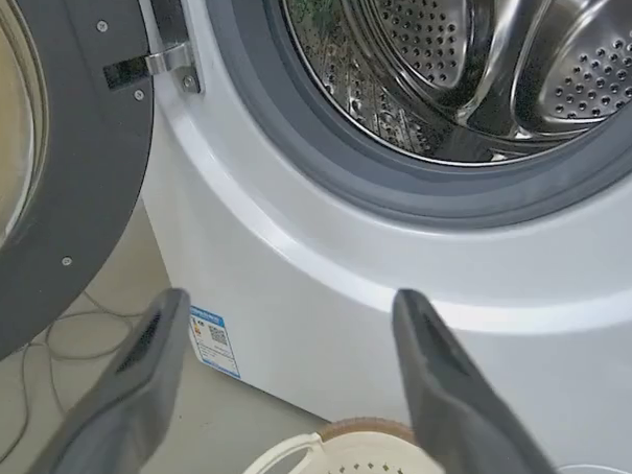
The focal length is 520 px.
the spot at pixel x=174, y=137 depth (from camera) (centimetres) = 48.2
the spot at pixel x=266, y=207 depth (centimetres) = 48.9
the spot at pixel x=159, y=420 or the spot at pixel x=616, y=405 nearer camera = spot at pixel x=159, y=420
distance from camera to the spot at pixel x=14, y=96 (centimetres) = 36.8
the spot at pixel x=197, y=3 distance from lens (centimetres) = 41.5
the spot at pixel x=625, y=258 camera range (centimetres) = 33.4
3D distance between the spot at pixel x=159, y=420 and the spot at pixel x=266, y=207 (centimetres) = 40.9
